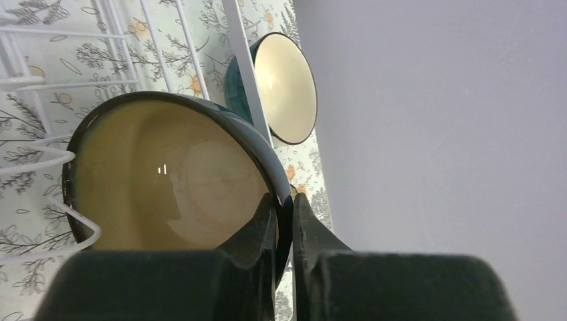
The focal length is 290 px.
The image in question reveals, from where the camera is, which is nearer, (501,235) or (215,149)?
(215,149)

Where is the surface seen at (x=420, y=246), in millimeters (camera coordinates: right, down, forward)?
(224, 137, 477)

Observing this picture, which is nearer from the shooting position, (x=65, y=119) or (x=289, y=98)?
(x=65, y=119)

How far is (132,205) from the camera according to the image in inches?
6.72

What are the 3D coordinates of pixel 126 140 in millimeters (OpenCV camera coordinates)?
(-86, -12, 155)

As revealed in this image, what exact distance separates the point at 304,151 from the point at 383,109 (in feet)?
0.478

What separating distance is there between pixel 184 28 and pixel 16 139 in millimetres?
165

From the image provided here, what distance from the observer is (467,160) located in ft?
1.348

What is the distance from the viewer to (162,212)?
176 millimetres

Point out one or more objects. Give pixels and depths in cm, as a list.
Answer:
- dark bowl (167, 181): 17.1 cm

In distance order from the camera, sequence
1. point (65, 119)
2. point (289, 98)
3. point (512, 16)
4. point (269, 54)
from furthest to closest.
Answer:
point (512, 16) > point (289, 98) > point (269, 54) > point (65, 119)

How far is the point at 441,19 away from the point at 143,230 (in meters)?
0.432

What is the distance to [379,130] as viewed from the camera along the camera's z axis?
0.467 metres

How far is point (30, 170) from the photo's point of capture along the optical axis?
173 mm

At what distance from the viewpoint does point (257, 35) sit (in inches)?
14.28

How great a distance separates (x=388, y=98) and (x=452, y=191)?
0.170 metres

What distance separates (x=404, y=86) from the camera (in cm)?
43.2

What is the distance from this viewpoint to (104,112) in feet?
0.459
